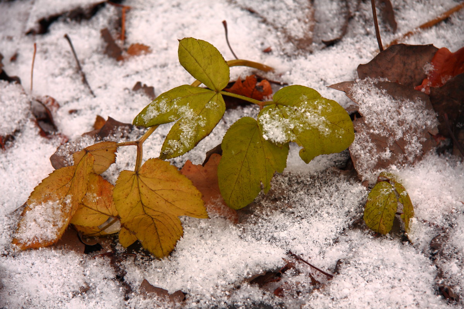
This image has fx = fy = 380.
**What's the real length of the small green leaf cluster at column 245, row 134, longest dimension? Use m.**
0.136 m.

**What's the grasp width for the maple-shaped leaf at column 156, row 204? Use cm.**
6.0 cm.

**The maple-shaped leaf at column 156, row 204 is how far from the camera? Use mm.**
256 mm.

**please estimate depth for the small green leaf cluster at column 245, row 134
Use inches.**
10.2 in.

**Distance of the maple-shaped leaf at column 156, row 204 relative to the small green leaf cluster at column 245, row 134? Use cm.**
7.6 cm.

